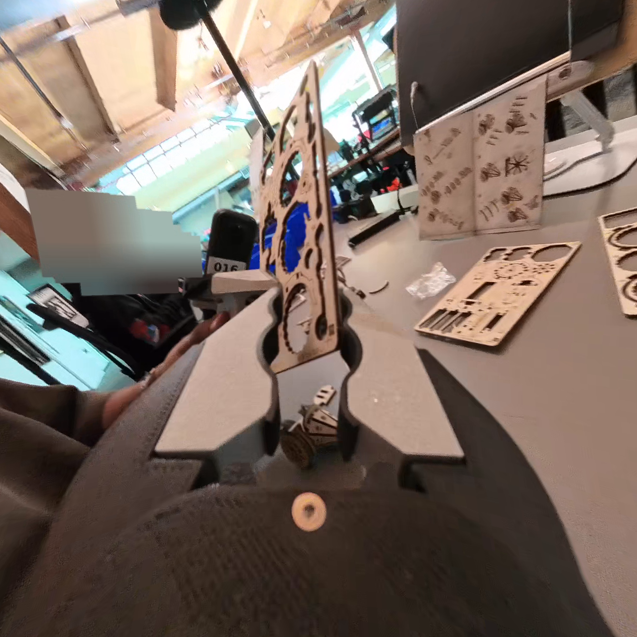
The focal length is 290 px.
From the viewpoint of this photo, the plastic bag @ column 430, row 281 is 39.0 centimetres away.
From the viewpoint of this photo, the open instruction booklet @ column 480, row 175 is 40.1 centimetres away.
From the viewpoint of this photo, the surface at column 70, row 89 is 376.0 centimetres away.
From the viewpoint of this photo, the surface at column 330, row 365 is 36.6 centimetres away.
From the viewpoint of this photo, the surface at column 435, row 290 is 36.8 centimetres away.
From the viewpoint of this photo, the surface at column 622, row 274 is 24.1 centimetres away.
